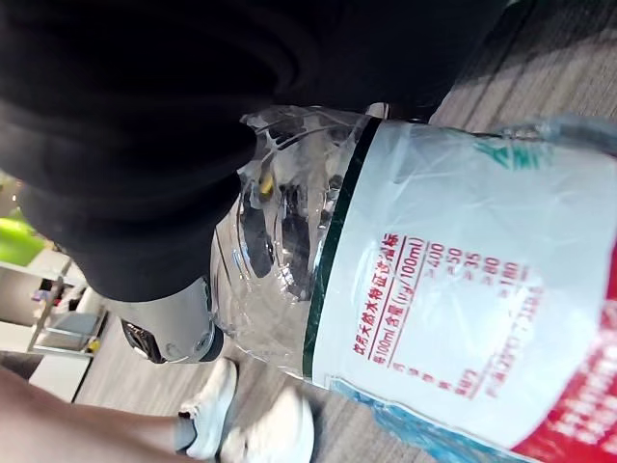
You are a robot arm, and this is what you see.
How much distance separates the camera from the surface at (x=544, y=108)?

397 mm

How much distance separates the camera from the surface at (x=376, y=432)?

405 mm

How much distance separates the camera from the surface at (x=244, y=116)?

67 mm

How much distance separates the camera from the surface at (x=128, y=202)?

54 mm

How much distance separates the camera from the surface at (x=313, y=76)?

64 mm

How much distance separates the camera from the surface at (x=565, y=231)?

62 mm

